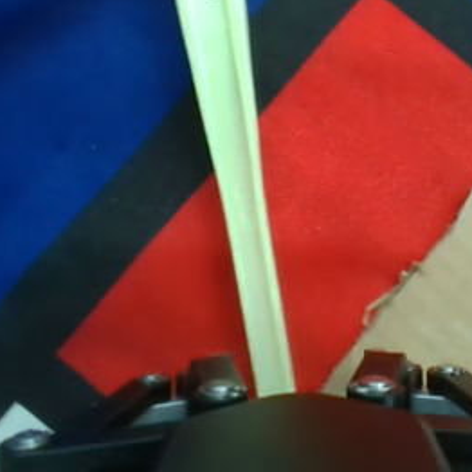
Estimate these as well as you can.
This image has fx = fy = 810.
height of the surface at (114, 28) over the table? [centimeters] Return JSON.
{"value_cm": 0.0}

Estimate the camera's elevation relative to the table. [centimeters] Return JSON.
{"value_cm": 28.3}

